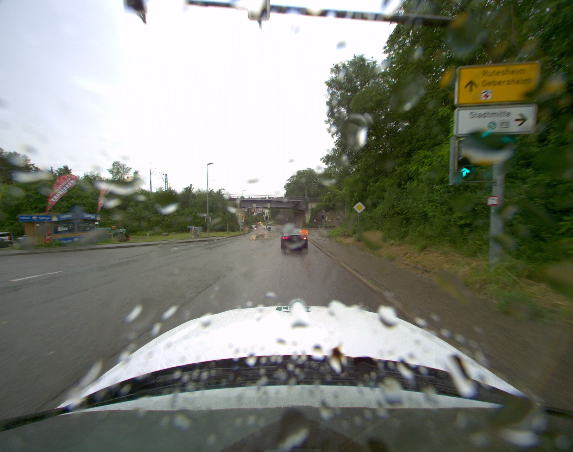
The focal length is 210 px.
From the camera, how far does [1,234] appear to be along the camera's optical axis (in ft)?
104

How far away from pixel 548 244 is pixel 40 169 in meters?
73.7

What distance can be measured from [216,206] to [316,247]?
3838 centimetres

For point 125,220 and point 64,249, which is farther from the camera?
point 125,220

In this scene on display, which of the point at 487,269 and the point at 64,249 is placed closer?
the point at 487,269

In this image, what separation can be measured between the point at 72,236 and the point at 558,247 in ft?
94.9

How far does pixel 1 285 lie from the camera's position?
19.6ft

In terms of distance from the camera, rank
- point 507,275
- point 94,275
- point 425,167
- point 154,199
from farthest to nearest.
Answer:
point 154,199
point 425,167
point 94,275
point 507,275

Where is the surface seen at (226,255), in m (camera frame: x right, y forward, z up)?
(-3.50, 11.79, -1.65)

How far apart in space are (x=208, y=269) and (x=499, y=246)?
8.35 metres

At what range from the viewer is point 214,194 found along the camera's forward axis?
1909 inches

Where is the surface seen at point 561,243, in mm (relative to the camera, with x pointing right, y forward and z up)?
(5510, 4359, -380)

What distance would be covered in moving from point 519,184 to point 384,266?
4.22 metres

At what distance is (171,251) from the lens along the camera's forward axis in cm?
1430

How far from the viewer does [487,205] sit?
497 centimetres

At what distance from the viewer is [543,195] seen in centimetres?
491

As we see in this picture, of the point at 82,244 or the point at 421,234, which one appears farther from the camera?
the point at 82,244

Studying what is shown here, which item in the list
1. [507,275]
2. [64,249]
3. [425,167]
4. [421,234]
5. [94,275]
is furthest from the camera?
[64,249]

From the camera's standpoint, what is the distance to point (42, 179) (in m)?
44.9

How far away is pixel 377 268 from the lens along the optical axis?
726cm

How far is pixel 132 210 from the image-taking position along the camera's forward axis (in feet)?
135

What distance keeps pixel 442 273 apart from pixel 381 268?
1681mm

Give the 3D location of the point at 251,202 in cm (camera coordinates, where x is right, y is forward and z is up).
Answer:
(-1137, 6194, 640)
